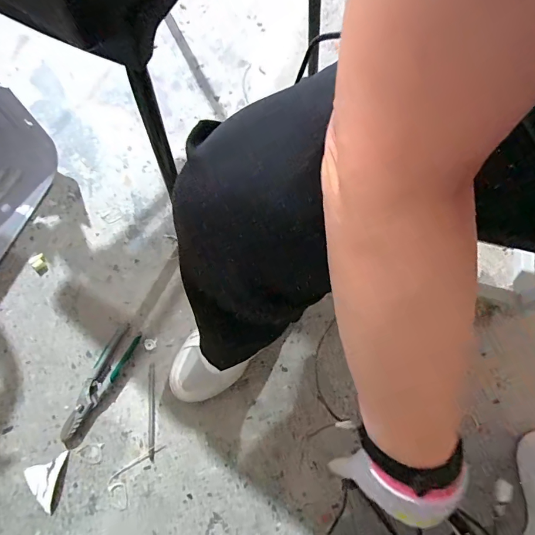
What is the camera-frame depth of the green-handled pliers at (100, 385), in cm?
63.1
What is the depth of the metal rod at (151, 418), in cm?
63.0
